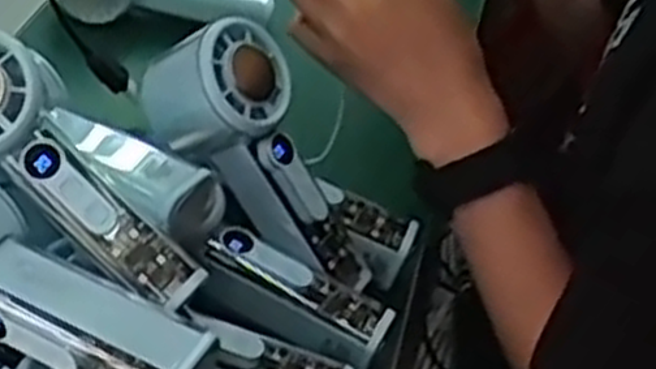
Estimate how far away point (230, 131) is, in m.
0.505
